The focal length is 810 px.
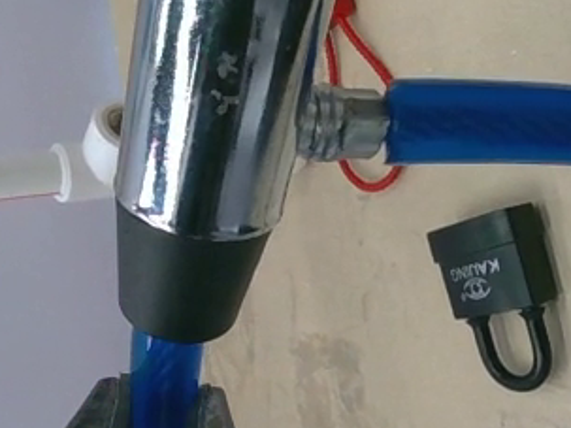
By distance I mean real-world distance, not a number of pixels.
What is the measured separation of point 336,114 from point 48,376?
69.1cm

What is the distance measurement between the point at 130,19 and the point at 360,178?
1.219ft

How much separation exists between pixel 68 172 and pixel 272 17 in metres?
0.369

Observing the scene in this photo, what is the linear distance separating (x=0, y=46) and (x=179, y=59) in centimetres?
73.7

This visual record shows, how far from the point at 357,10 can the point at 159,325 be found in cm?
40.9

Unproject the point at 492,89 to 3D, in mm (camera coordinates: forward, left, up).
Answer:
(114, -28, 17)

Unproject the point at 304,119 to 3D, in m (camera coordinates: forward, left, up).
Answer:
(0.108, -0.002, 0.012)

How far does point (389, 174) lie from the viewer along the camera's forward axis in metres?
0.477

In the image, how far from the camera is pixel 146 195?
10.5cm

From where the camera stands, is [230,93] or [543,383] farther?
[543,383]

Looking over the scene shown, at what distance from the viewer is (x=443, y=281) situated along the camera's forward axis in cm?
45.9

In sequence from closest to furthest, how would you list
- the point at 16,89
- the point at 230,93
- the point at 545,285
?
1. the point at 230,93
2. the point at 545,285
3. the point at 16,89

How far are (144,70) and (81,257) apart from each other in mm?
705

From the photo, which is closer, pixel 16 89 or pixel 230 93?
pixel 230 93

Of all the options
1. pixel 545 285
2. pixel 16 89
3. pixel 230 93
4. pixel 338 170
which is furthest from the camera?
pixel 16 89

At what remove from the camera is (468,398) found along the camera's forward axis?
1.477ft

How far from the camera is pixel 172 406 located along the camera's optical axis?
0.416 feet

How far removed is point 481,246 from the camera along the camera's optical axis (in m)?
0.401

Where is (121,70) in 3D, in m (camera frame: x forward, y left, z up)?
(0.812, 0.167, 0.143)

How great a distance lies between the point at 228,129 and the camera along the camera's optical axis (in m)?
0.100

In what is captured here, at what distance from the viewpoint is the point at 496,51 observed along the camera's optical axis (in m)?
0.415

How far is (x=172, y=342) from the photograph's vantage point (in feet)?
0.390

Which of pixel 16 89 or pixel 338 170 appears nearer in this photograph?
pixel 338 170
